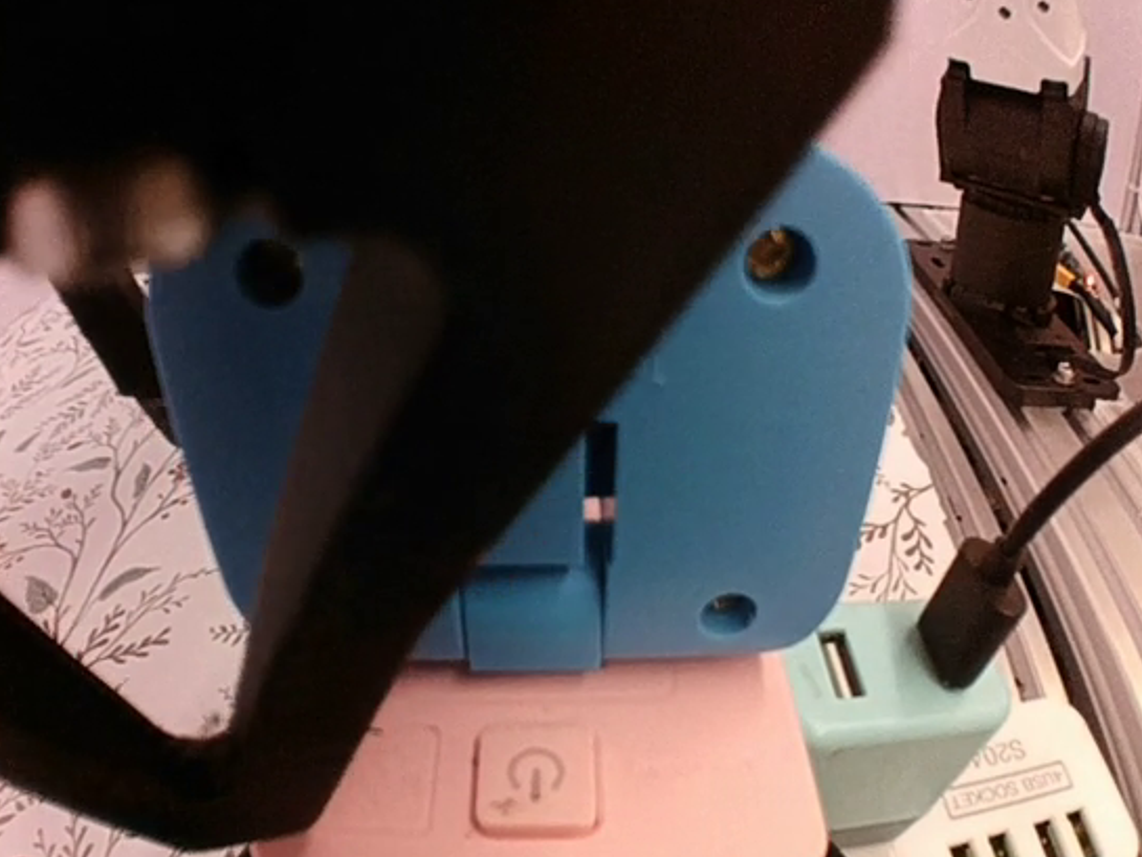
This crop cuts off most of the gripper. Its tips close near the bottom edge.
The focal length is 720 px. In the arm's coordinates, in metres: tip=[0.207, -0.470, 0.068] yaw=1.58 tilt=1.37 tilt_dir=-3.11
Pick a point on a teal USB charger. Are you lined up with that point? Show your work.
Teal USB charger: at (893, 736)
Spot straight below the gripper: (538, 832)
Error right in the image ≈ 0.049 m
Error up in the image ≈ 0.003 m
Image right, in the arm's axes = (cos(yaw), sin(yaw)) = (cos(1.58), sin(1.58)) = (-0.009, 1.000)
Image up, in the arm's axes = (-sin(yaw), cos(yaw)) = (-1.000, -0.009)
Move = error right × image right + error up × image up = 0.049 × (-0.009, 1.000) + 0.003 × (-1.000, -0.009) = (-0.003, 0.049) m
Goal = tip + move = (0.207, -0.470) + (-0.003, 0.049) = (0.204, -0.421) m
Distance to move = √((-0.003)² + 0.049²) = 0.049 m
Lined up (within 0.02 m)? 0.049 ≥ 0.02, so no
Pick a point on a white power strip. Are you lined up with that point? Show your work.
White power strip: at (1029, 830)
Spot straight below the gripper: (538, 832)
Error right in the image ≈ 0.092 m
Error up in the image ≈ -0.002 m
Image right, in the arm's axes = (cos(yaw), sin(yaw)) = (cos(1.58), sin(1.58)) = (-0.009, 1.000)
Image up, in the arm's axes = (-sin(yaw), cos(yaw)) = (-1.000, -0.009)
Move = error right × image right + error up × image up = 0.092 × (-0.009, 1.000) + (-0.002) × (-1.000, -0.009) = (0.001, 0.092) m
Goal = tip + move = (0.207, -0.470) + (0.001, 0.092) = (0.208, -0.378) m
Distance to move = √(0.001² + 0.092²) = 0.092 m
Lined up (within 0.02 m)? 0.092 ≥ 0.02, so no
